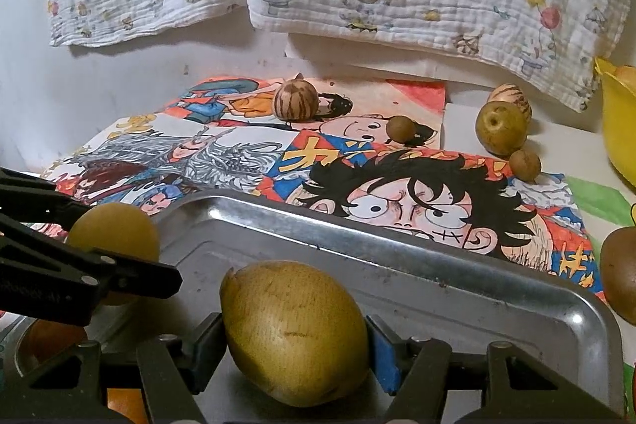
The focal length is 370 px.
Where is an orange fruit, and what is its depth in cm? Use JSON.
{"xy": [42, 338], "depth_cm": 15.9}
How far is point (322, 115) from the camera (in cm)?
41.7
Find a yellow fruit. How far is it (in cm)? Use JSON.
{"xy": [114, 234], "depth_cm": 17.8}
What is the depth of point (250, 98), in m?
0.47
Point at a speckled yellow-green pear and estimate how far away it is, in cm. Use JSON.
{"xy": [295, 333], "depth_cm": 11.2}
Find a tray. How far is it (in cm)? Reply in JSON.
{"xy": [439, 269], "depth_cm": 19.9}
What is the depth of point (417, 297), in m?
0.19
